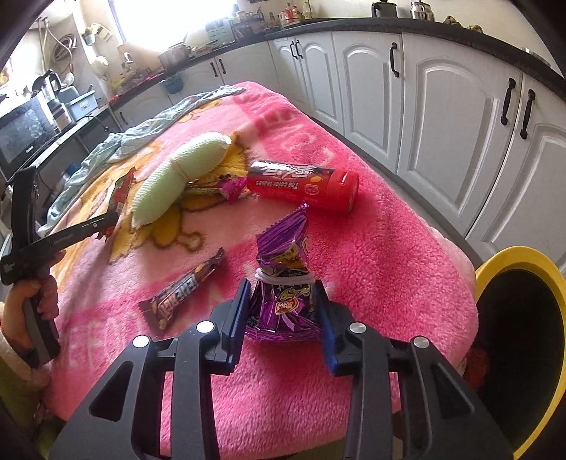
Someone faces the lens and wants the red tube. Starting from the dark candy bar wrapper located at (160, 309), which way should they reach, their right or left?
left
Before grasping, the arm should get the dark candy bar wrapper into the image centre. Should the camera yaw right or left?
left
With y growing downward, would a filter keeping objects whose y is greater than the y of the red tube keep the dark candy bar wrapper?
yes
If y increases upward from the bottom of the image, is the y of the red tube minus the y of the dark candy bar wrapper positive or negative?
positive
